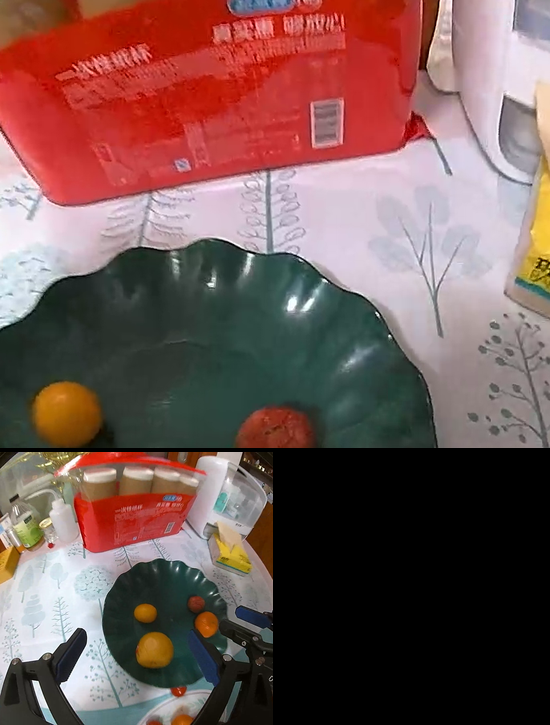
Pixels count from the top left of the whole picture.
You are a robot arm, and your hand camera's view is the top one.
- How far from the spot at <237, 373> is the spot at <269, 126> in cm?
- About 16.4 cm.
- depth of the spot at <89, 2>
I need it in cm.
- Estimated at 23.9 cm.
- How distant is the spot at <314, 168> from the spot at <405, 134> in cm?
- Approximately 7.7 cm.
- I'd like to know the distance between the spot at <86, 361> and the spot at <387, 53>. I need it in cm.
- About 25.4 cm.
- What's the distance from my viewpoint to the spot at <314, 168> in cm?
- Roughly 35.1 cm from the viewpoint.
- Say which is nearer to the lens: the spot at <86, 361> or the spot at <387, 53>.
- The spot at <86, 361> is in front.
